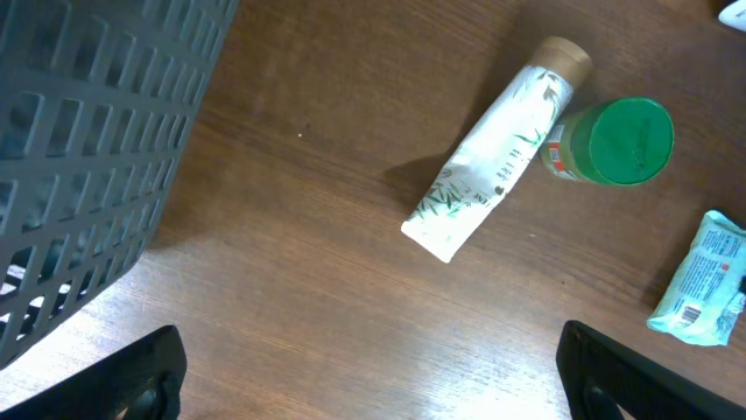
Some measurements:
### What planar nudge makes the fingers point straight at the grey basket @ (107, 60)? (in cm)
Left: 12.5 cm / up: 5.8 cm

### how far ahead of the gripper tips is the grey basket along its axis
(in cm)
Approximately 11.9 cm

